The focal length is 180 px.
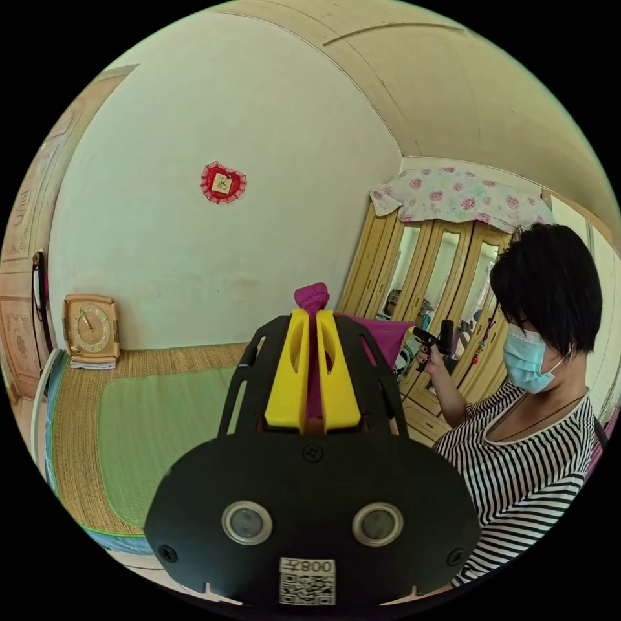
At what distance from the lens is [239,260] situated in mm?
1268

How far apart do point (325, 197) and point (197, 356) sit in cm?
177.8

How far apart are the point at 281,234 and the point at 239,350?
102.9cm

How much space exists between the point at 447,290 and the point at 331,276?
1267 millimetres

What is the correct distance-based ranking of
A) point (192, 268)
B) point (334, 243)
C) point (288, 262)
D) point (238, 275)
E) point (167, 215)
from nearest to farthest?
point (167, 215) → point (192, 268) → point (238, 275) → point (288, 262) → point (334, 243)

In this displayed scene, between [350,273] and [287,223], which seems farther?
[350,273]

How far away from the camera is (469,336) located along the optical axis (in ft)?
4.41

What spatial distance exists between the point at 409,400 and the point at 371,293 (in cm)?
133.0

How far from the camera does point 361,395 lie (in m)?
0.07

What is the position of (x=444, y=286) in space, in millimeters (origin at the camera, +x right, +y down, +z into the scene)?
(1321, -287, 1537)

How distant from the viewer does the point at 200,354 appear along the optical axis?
1189mm

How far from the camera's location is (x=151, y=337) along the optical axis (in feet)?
3.16

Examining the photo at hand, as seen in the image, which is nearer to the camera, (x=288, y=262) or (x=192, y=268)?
(x=192, y=268)

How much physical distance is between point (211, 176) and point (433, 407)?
2.85m

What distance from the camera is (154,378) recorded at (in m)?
0.81

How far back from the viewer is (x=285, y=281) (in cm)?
164.5

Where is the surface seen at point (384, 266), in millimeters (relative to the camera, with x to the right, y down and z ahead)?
(804, -549, 1898)

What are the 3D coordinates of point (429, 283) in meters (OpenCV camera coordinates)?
(1.206, -0.329, 1.642)

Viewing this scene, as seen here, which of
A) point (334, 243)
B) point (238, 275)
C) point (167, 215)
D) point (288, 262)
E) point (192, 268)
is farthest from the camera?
point (334, 243)

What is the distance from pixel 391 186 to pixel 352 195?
0.53 meters

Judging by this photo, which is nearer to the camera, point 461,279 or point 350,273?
point 461,279

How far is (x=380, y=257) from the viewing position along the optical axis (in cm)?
191.8

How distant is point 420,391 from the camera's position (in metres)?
1.71
